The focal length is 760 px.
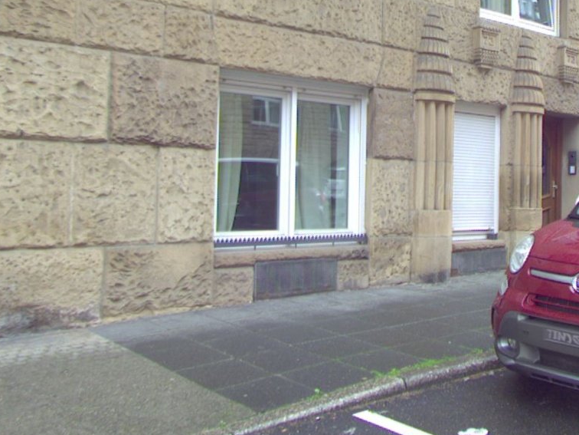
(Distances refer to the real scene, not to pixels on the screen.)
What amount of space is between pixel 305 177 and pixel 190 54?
2.34 meters

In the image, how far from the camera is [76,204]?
254 inches

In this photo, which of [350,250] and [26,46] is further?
[350,250]

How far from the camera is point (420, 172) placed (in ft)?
28.8

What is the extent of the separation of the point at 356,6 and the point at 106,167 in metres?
3.29

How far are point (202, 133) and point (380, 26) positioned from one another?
2602mm

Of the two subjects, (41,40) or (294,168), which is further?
(294,168)

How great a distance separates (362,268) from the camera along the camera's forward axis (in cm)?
838

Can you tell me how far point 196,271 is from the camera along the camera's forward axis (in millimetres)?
7180

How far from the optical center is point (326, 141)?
8956mm

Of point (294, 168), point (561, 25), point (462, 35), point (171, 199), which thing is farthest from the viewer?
point (561, 25)

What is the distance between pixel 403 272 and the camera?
345 inches

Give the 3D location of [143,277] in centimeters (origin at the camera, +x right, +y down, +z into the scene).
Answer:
(-127, 49, 684)

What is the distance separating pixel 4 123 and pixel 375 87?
13.2 ft

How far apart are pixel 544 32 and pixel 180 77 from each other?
18.9ft

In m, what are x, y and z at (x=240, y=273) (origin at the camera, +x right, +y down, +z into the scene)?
(-0.46, 0.51, 7.45)

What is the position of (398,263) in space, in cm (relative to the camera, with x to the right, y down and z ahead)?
(127, 50, 872)

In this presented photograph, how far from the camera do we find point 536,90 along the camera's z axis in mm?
9892

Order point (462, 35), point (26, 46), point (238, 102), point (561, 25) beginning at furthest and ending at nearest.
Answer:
point (561, 25) → point (238, 102) → point (462, 35) → point (26, 46)

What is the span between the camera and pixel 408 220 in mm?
8730

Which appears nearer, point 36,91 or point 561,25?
point 36,91

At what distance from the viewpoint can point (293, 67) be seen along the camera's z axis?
7.68 m

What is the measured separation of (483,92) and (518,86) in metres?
0.70
